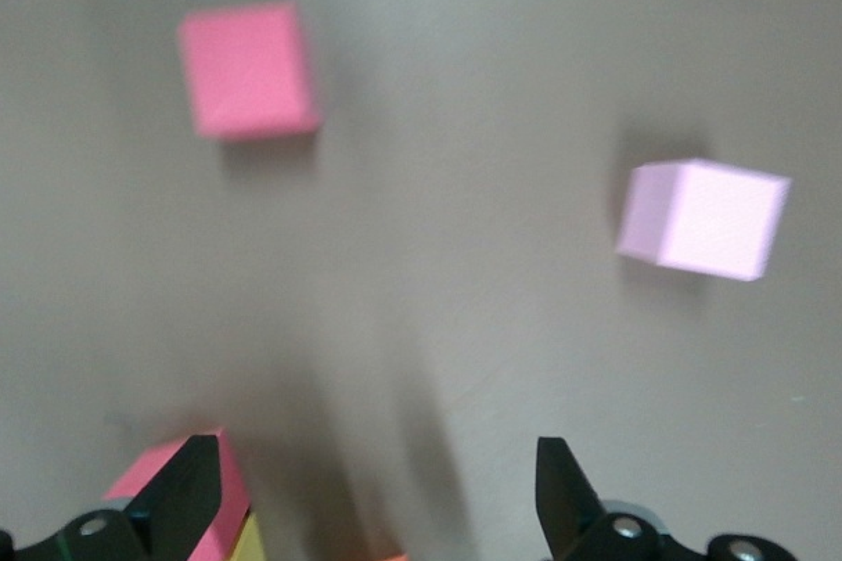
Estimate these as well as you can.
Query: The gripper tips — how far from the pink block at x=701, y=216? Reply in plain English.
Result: From the fingertips, the distance to the pink block at x=701, y=216 comes to 9.7 in.
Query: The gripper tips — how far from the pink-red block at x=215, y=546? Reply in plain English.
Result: From the fingertips, the distance to the pink-red block at x=215, y=546 comes to 9.1 in.
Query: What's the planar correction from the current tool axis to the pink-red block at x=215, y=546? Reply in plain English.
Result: To center the pink-red block at x=215, y=546 on the tool axis, the gripper moves 4.4 in to the left and 5.0 in down.
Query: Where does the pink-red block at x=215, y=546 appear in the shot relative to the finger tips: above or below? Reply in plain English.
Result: In the shot, the pink-red block at x=215, y=546 is below the finger tips.
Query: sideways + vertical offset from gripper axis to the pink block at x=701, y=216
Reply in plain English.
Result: To center the pink block at x=701, y=216 on the tool axis, the gripper moves 7.0 in to the right and 3.0 in up.
